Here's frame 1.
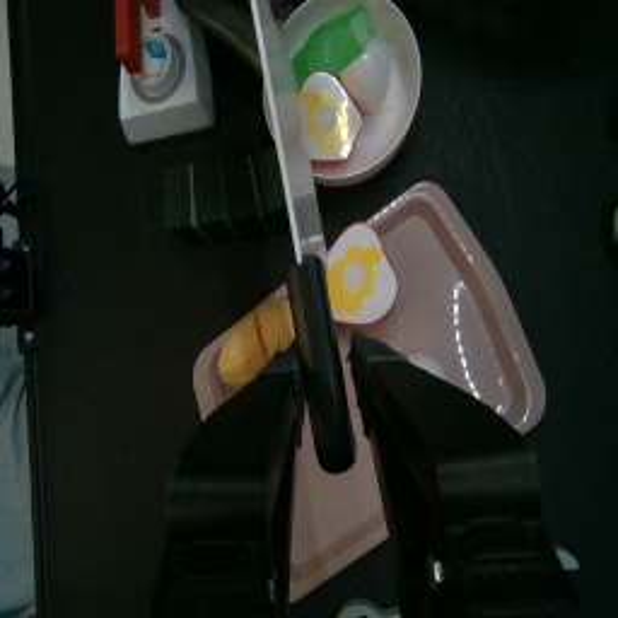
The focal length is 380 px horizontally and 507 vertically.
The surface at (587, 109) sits 264 mm from the camera.
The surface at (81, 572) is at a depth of 273 mm.
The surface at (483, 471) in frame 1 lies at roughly 72 mm from the camera.
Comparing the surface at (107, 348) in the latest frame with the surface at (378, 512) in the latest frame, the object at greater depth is the surface at (107, 348) in the latest frame.
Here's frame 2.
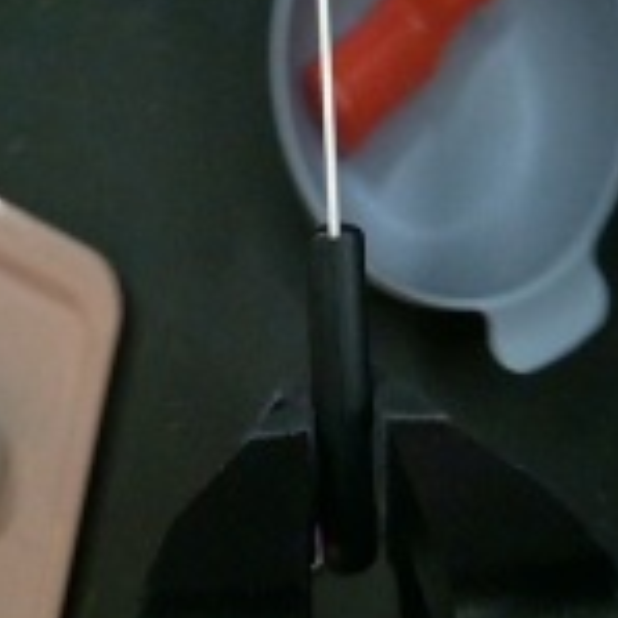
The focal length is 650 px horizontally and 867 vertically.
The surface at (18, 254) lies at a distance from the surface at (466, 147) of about 167 mm.
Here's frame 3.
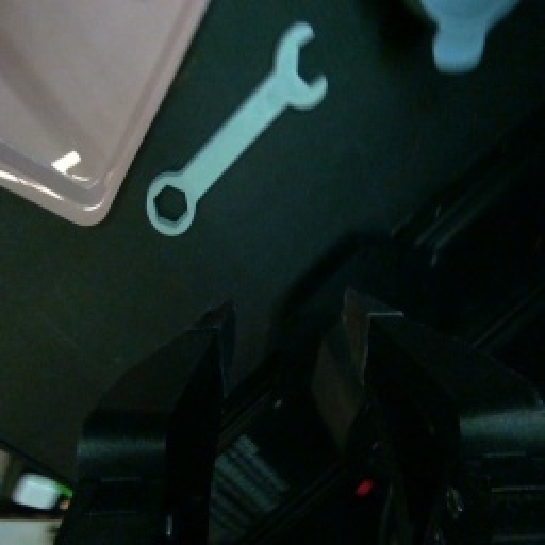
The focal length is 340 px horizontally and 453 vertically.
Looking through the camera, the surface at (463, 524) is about 69 mm away.
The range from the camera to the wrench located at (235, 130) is 239 mm.
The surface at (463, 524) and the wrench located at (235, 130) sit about 216 mm from each other.
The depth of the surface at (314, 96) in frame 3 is 243 mm.
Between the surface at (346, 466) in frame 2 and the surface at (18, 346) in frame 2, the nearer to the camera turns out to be the surface at (346, 466) in frame 2.
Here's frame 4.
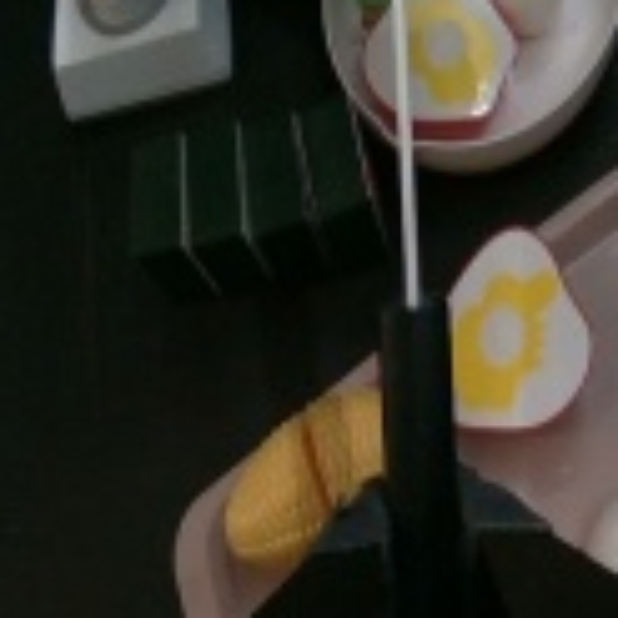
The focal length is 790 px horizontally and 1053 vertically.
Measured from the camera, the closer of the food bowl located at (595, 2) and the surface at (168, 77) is the food bowl located at (595, 2).
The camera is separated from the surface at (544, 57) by 292 mm.
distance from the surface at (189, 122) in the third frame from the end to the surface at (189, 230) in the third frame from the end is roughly 30 mm
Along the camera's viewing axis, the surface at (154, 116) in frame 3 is 221 mm out.
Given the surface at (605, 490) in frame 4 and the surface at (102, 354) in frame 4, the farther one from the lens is the surface at (102, 354) in frame 4.
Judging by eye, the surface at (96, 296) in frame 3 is 260 mm from the camera.
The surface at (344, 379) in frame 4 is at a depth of 281 mm.
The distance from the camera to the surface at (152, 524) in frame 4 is 294 mm.
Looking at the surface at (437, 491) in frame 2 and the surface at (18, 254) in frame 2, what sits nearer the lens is the surface at (437, 491) in frame 2.
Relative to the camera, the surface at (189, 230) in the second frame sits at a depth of 237 mm.
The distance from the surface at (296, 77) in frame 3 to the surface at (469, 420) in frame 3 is 208 mm.
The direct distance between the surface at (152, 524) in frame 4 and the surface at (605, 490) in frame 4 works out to 162 mm.
